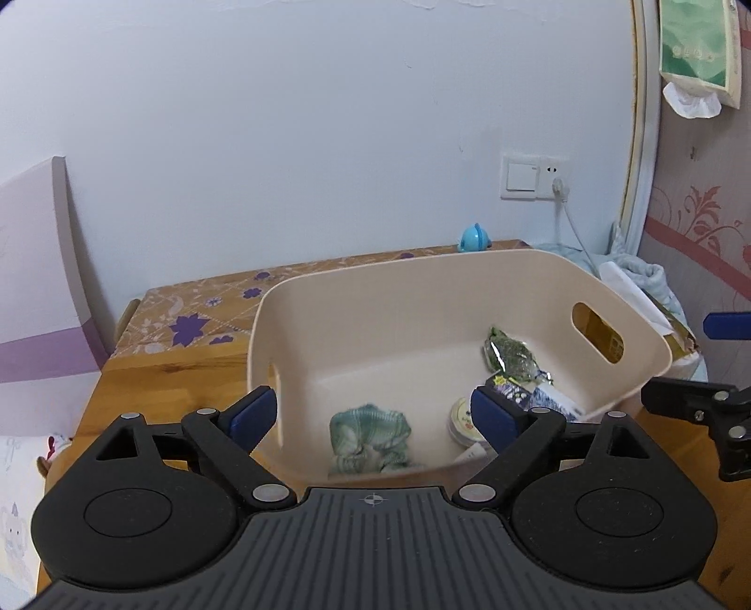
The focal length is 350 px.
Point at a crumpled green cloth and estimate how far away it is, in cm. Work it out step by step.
Location: (371, 439)
Edges: (330, 441), (410, 434)
Apparent size = √((410 − 330)² + (441 − 434)²) = 80 px
True size ≈ 6.2 cm
Distance = focal length × true size / apparent size = 350 × 6.2 / 80 = 27.1 cm
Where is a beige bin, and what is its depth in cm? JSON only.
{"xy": [610, 301], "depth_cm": 26.4}
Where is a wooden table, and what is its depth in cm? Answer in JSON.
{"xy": [155, 380], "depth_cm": 35.5}
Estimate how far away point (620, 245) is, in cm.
69.6
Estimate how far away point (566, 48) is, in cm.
47.0
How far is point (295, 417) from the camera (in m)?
0.285
